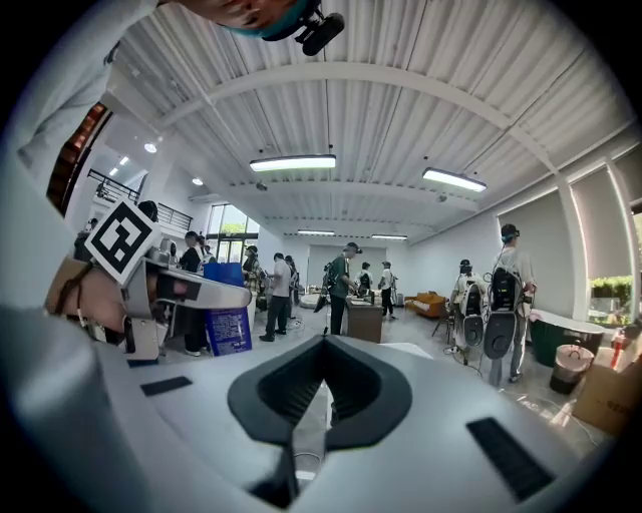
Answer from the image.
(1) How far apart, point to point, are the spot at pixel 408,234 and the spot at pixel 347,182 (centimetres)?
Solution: 317.4 centimetres
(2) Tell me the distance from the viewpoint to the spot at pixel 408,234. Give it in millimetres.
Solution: 4652 millimetres
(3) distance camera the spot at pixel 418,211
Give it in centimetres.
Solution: 352.6 centimetres
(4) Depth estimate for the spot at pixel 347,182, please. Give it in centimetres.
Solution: 265.0 centimetres
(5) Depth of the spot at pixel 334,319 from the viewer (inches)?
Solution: 87.2 inches
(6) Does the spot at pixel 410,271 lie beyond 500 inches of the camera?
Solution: no
